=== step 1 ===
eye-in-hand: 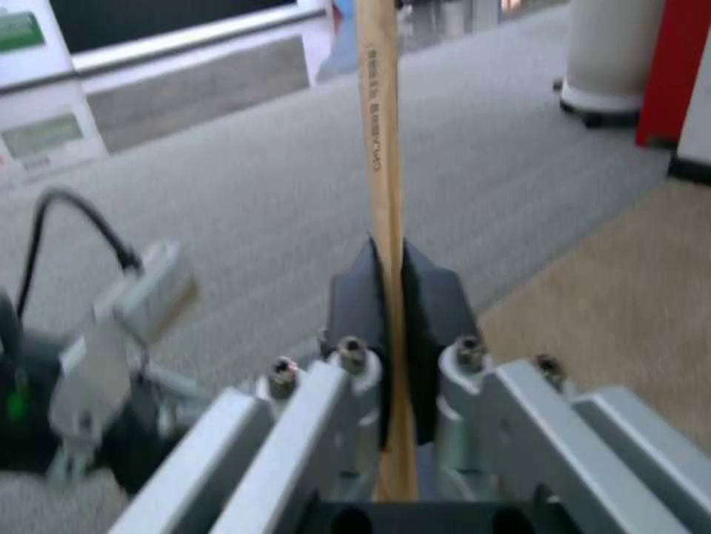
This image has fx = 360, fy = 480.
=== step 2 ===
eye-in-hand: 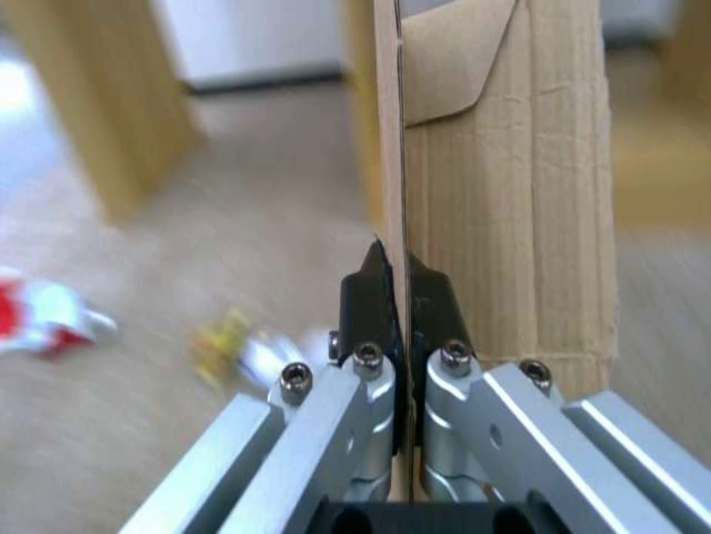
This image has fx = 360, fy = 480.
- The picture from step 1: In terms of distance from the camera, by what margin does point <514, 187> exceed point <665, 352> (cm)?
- Just about 56.5 cm.
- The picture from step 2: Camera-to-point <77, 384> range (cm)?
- I'd say 61.1 cm.
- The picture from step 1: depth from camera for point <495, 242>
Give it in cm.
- Roughly 101.1 cm.
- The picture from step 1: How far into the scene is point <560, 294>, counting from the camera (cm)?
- The camera is 81.2 cm from point <560, 294>.
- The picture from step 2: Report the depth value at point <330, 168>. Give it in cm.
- That's 91.1 cm.
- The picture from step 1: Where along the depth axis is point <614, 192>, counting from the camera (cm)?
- About 108.0 cm.
